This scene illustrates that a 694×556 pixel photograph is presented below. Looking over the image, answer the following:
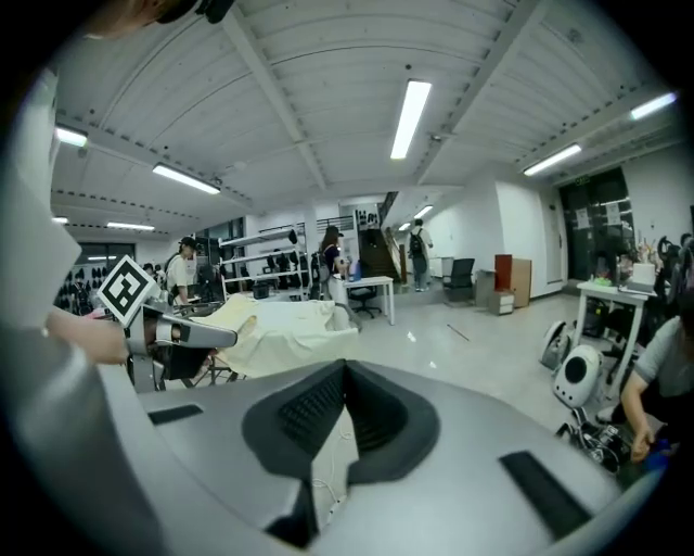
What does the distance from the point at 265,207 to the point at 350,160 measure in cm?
232.8

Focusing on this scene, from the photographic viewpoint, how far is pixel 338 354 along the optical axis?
0.439 meters

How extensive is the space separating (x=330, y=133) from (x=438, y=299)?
373.8 cm

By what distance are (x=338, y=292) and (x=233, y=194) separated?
311.7 centimetres

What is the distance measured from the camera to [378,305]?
343.2 cm

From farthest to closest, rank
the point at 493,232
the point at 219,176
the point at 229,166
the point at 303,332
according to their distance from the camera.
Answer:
the point at 493,232
the point at 219,176
the point at 229,166
the point at 303,332

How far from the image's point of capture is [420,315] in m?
2.852

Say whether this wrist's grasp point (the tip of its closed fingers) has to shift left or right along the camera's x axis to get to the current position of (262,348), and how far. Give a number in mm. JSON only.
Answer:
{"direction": "left", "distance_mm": 226}

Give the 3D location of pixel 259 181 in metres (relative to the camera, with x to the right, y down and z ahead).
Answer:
(-1.818, -1.984, 2.729)

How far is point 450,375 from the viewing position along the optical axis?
1.204 meters

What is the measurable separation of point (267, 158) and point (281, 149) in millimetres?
487

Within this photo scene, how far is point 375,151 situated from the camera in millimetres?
2272

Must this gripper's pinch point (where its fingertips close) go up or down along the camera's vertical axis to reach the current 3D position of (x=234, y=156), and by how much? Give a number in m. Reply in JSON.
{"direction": "up", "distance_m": 1.948}

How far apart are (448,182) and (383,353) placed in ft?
12.543

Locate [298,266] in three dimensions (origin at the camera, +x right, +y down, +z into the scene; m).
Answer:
(-0.975, -0.271, 2.983)

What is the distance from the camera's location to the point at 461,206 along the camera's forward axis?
11.192 ft

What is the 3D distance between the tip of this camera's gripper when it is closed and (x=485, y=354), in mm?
2013

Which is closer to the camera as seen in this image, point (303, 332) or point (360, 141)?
point (303, 332)

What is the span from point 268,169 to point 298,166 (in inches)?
21.71

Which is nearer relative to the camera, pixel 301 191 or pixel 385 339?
pixel 385 339

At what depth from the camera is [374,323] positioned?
277.9cm

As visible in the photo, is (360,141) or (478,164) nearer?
(360,141)

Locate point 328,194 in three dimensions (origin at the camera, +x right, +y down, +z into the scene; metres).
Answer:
(-0.497, -1.896, 3.335)

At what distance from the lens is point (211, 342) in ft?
0.523

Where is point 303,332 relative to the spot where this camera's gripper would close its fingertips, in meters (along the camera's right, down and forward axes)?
(-0.123, 0.089, 0.321)

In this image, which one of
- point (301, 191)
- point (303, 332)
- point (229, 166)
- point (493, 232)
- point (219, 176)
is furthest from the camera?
point (301, 191)

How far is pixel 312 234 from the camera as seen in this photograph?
344.5 cm
